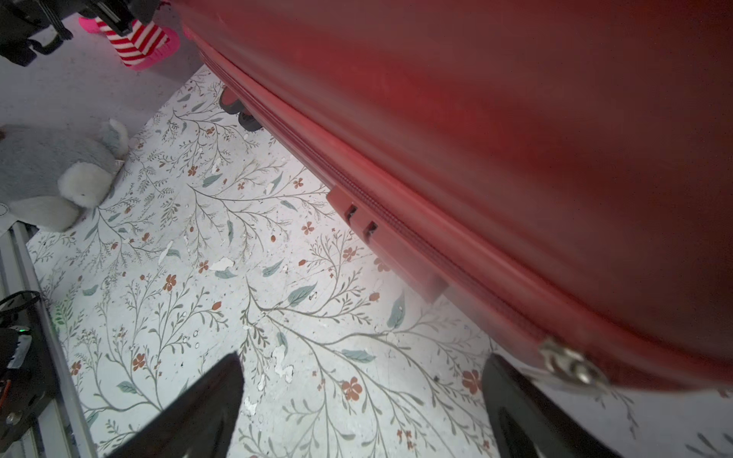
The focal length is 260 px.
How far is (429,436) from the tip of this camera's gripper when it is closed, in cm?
12.1

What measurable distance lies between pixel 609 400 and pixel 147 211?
0.531 meters

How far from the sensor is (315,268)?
0.254 metres

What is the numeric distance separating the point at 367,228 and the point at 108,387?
1.093ft

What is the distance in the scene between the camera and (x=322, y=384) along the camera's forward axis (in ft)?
0.676

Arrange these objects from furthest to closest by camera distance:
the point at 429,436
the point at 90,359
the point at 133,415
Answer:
the point at 90,359 > the point at 133,415 > the point at 429,436

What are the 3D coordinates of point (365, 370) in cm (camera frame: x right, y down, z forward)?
(0.2, 10.6, 20.1)

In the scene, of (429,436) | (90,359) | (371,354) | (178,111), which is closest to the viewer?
(429,436)

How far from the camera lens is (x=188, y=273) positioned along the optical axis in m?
0.300

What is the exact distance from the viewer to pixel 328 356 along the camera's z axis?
0.214 m

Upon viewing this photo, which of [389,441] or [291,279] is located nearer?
[389,441]

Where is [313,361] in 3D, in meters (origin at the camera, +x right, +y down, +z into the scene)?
(-0.042, 0.107, 0.216)

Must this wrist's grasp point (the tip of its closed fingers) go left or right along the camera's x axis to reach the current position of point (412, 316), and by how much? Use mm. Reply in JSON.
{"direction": "right", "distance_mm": 39}

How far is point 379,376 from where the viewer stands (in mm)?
196

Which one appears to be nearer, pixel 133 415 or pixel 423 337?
pixel 423 337

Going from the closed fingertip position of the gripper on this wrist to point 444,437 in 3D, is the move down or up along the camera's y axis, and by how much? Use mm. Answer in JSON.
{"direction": "down", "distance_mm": 81}

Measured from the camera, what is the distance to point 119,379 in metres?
0.265

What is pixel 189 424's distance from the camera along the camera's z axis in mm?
68

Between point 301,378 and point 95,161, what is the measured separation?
474 mm

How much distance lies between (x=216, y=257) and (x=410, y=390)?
0.246 metres

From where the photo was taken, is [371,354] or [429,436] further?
[371,354]

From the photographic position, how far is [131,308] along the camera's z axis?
0.303 meters

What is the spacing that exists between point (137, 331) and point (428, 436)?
318 millimetres

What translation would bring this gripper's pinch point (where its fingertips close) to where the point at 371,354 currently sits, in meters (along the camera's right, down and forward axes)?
(0.006, 0.046, 0.109)

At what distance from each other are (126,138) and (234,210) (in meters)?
0.317

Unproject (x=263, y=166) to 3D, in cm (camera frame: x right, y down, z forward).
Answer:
(-13.3, -7.2, 34.2)

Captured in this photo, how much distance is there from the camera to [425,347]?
19.5 cm
